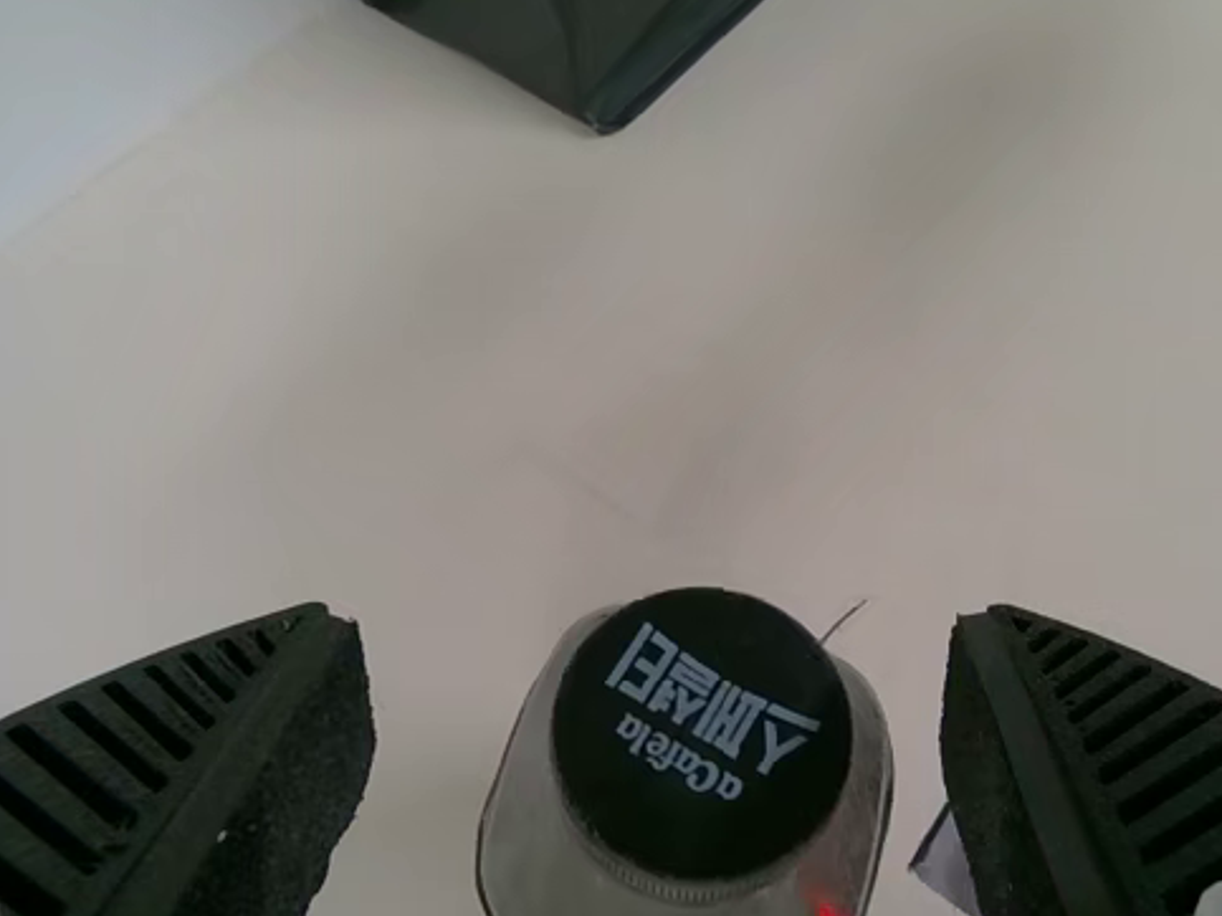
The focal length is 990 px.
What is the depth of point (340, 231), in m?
0.358
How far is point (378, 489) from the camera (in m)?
0.317
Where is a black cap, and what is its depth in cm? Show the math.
Position in the image: (704, 724)
Edges: (552, 736), (851, 736)
Size in pixels = 851 − 552 = 299 px
Real size ≈ 3.8 cm
Distance = focal length × real size ÷ size in pixels = 990 × 3.8 ÷ 299 = 12.6 cm
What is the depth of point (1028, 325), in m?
0.360
